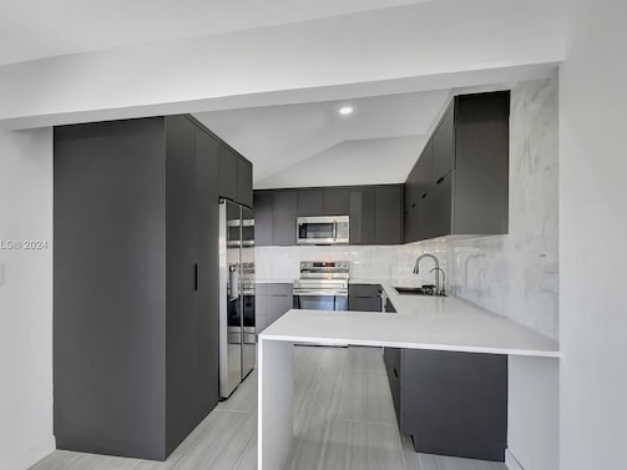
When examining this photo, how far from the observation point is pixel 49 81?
68.0 inches

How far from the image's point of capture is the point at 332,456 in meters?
2.11

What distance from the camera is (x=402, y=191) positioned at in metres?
4.95

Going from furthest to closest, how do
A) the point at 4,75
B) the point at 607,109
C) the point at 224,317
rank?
the point at 224,317, the point at 4,75, the point at 607,109

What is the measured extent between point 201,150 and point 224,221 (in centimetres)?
63

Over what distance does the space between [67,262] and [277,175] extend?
11.2 ft

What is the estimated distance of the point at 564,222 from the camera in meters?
1.37

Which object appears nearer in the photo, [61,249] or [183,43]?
[183,43]

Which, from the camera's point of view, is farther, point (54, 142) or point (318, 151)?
point (318, 151)

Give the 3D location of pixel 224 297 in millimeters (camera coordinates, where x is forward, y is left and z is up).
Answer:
(2848, 763, -532)

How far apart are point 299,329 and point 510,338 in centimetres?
98

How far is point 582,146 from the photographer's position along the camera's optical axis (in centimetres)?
125

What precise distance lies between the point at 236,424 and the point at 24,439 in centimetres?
130

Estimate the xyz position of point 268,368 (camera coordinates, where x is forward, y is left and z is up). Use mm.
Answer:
(1717, 235, -683)

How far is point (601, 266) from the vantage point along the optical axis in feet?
3.69

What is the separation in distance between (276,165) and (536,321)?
3303 mm

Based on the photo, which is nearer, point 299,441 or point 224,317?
point 299,441

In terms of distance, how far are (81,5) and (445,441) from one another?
298 centimetres

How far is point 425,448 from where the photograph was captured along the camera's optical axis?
2.20m

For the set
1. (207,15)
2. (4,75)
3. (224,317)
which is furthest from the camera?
(224,317)

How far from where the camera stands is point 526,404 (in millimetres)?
1876

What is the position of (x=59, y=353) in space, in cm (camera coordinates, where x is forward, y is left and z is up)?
(207, 165, -77)

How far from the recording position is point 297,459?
206cm
